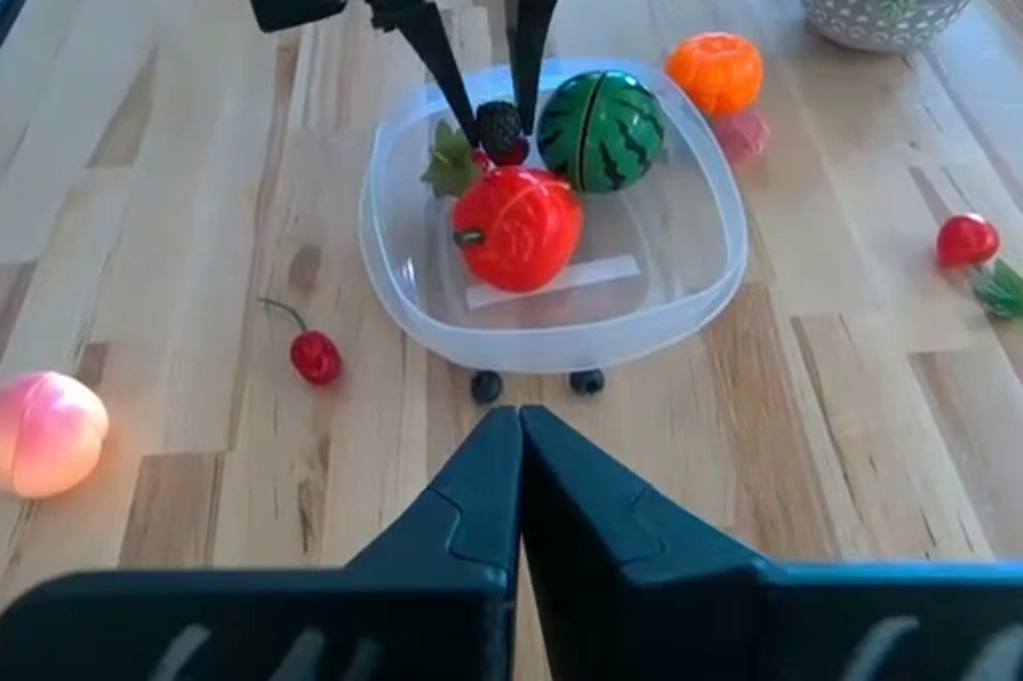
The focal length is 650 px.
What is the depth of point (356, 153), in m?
0.40
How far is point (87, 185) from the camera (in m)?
0.40
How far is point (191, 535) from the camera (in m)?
0.28
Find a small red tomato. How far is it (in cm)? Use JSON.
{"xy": [965, 238], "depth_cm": 31.6}
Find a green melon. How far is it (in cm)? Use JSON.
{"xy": [599, 129], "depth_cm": 32.2}
